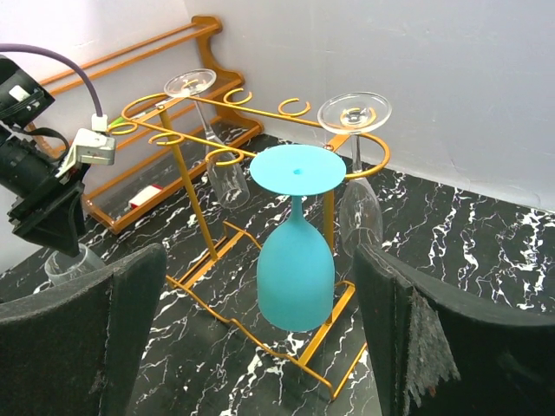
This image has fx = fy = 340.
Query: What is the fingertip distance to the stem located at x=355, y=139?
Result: Approx. 215 millimetres
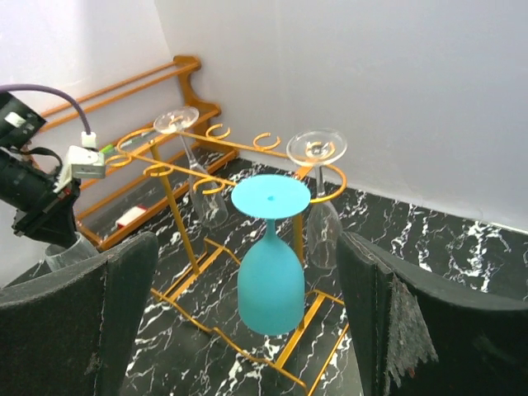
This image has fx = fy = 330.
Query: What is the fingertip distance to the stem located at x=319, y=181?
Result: Approx. 254 millimetres
